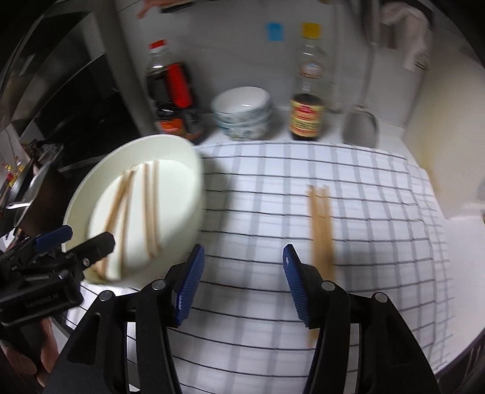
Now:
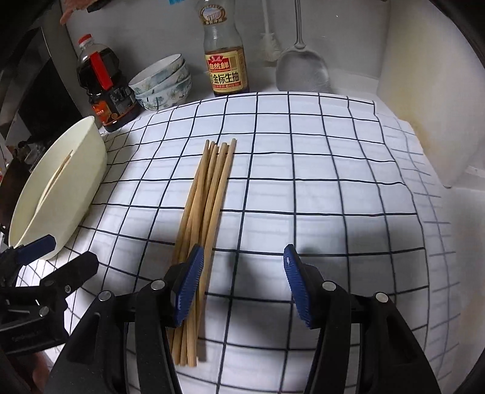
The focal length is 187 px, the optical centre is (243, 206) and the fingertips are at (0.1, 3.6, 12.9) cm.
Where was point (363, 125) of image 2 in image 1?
[400, 177]
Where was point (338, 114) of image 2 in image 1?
[385, 167]
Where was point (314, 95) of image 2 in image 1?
[371, 152]
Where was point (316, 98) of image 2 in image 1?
[372, 154]
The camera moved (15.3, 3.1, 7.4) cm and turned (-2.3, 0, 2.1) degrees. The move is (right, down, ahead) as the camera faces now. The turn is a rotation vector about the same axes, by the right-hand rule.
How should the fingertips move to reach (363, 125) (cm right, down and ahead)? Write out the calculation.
In image 1: (400, 177)
Lens distortion: too large to triangulate
Depth ~ 21.0 cm
Right of the camera ~ 17.3 cm
Down from the camera ~ -11.7 cm
Offset = (right, down, depth) - fingertips = (17.3, -11.7, 21.0) - (0.1, 3.6, 12.9) = (17.2, -15.3, 8.1) cm
Between the fingers? no
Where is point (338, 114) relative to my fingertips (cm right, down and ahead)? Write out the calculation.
In image 1: (385, 167)
Lens distortion: too large to triangulate
Depth ~ 22.2 cm
Right of the camera ~ 13.8 cm
Down from the camera ~ -13.5 cm
Offset = (right, down, depth) - fingertips = (13.8, -13.5, 22.2) - (0.1, 3.6, 12.9) = (13.7, -17.1, 9.3) cm
Between the fingers? no
